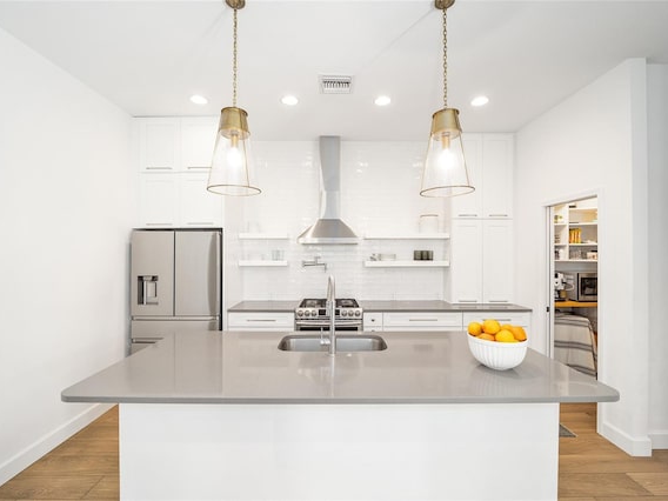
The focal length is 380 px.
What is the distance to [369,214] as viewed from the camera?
4770 mm

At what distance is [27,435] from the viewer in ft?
8.65

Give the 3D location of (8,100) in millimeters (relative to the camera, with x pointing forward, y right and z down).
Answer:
(2508, -2165, -998)

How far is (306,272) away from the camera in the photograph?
4719mm

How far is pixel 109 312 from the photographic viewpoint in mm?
3551

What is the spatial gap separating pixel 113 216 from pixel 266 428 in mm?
2842

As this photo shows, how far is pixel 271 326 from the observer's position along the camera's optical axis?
4027 millimetres

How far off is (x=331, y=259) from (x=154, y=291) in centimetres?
202

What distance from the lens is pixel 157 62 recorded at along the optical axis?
2830 mm

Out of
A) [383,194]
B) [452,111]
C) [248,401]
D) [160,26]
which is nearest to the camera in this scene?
[248,401]

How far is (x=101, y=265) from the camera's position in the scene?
3.43m

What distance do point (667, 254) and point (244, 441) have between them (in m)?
3.28

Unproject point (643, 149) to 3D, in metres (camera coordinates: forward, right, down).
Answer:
(2.74, 2.25, -0.73)

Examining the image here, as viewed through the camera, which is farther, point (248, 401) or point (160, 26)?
point (160, 26)

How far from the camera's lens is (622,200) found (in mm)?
2813

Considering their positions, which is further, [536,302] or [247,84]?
[536,302]

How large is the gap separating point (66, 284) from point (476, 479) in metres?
3.16

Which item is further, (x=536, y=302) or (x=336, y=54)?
(x=536, y=302)

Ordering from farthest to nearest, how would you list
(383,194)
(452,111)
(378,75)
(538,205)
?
1. (383,194)
2. (538,205)
3. (378,75)
4. (452,111)

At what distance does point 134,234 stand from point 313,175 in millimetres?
2134

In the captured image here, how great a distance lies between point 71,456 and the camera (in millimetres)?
2759

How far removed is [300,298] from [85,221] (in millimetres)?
2425

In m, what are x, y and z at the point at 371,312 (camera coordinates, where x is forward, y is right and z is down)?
(4.03, 0.40, 0.66)
